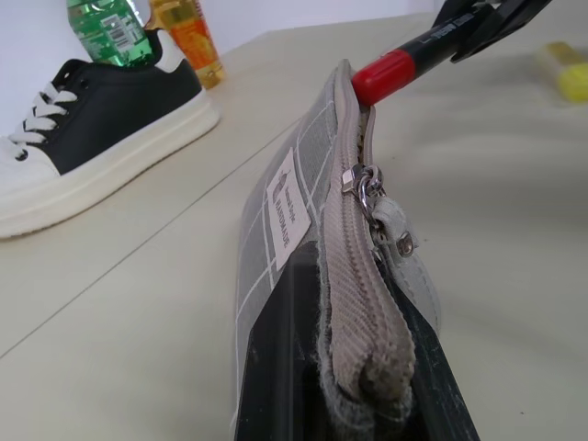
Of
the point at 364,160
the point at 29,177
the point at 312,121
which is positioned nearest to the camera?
the point at 364,160

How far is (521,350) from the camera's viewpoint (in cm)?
14.3

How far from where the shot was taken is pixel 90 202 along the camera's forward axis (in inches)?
13.14

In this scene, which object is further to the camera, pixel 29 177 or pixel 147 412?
pixel 29 177

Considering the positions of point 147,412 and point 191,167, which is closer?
point 147,412

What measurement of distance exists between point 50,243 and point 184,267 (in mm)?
152

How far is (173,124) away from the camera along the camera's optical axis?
379 mm

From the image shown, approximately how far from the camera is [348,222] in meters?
0.072

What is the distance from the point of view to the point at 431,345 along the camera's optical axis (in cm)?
6.3

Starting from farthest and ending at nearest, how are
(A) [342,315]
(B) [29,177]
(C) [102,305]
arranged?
1. (B) [29,177]
2. (C) [102,305]
3. (A) [342,315]

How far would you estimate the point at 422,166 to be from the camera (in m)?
0.255

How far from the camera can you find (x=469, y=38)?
193mm

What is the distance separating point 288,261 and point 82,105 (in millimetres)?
335

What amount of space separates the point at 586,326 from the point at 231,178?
25.3 centimetres

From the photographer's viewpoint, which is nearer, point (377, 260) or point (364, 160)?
point (377, 260)

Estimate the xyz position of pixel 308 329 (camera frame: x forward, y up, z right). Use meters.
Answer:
(0.063, -0.019, 0.003)

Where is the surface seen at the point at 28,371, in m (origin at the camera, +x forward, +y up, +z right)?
(0.198, -0.082, -0.145)

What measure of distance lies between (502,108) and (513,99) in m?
0.019

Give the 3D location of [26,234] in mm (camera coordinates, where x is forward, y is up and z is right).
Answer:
(328, -11, -243)

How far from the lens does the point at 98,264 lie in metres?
0.263

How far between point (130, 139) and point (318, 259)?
335 millimetres

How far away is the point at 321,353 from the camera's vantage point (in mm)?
60
